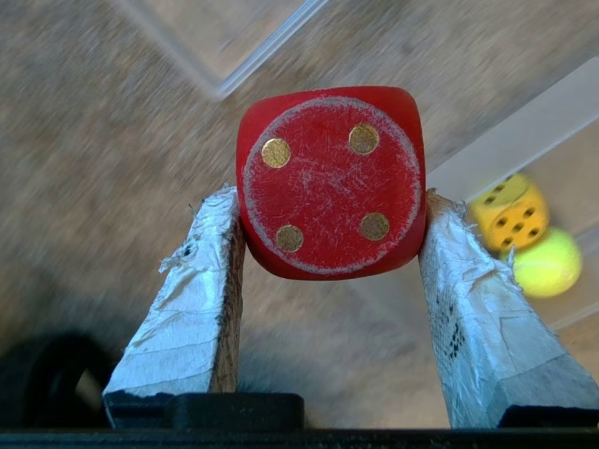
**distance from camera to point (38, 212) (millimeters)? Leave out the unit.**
395

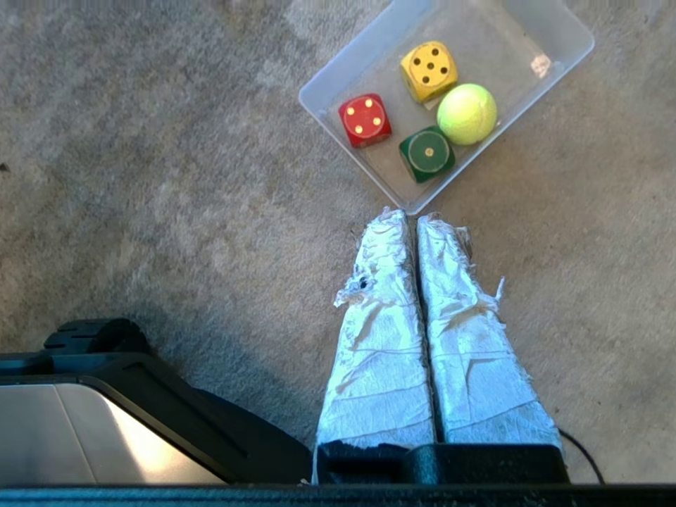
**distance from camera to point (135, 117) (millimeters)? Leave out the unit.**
577

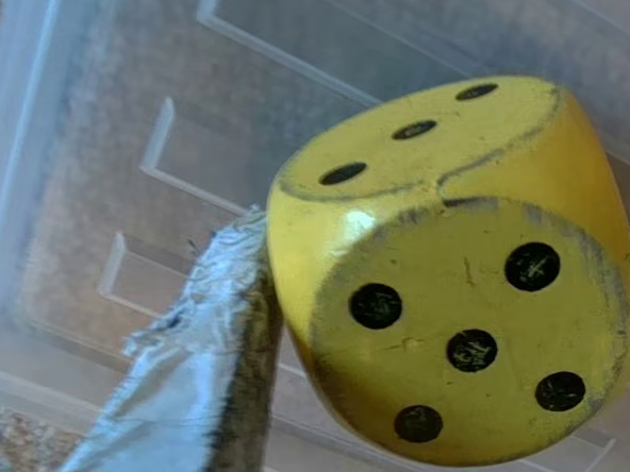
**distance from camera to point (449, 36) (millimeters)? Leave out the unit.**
132

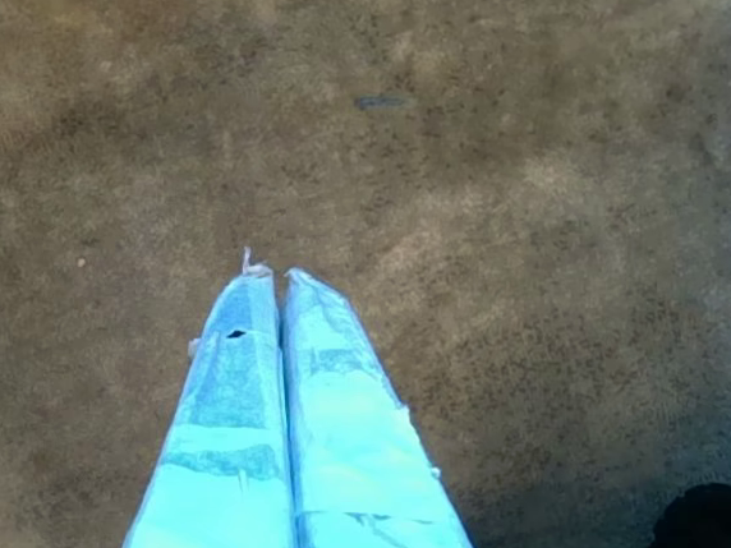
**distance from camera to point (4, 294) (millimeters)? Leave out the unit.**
479

